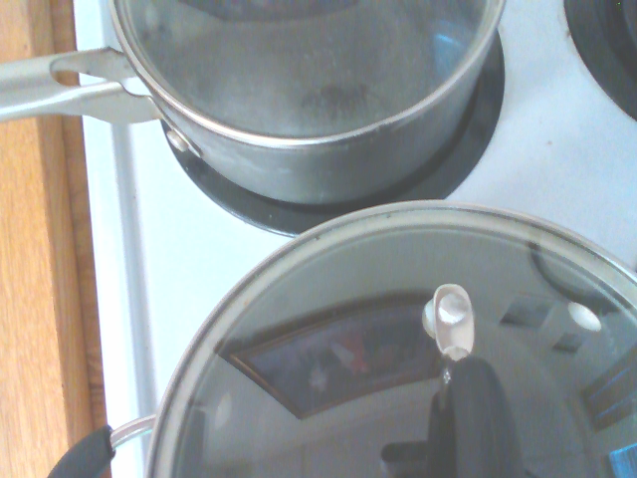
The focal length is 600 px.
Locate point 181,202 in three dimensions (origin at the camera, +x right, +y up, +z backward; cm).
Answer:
(-7.6, 1.7, -33.3)

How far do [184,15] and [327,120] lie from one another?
0.273ft

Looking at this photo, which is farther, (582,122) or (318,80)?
(582,122)

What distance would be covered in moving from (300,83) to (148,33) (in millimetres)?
68

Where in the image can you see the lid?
(328, 338)

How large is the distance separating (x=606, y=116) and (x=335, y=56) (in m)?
0.17

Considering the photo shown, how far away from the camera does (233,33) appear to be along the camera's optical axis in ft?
0.87

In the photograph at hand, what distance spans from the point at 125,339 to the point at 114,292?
26 mm

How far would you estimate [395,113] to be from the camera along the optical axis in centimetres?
23.9

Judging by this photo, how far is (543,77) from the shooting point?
13.40 inches

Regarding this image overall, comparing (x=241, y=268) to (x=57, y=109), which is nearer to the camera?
(x=57, y=109)

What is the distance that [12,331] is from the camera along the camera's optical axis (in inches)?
12.09

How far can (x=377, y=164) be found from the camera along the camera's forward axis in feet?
0.88

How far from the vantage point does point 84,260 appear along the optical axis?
12.96 inches

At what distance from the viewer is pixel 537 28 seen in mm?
347

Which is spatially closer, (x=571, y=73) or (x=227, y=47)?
(x=227, y=47)

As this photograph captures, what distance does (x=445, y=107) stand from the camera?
0.25 meters

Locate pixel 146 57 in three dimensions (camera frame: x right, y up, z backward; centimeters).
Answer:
(-7.2, 7.3, -25.3)

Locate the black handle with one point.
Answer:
(471, 414)
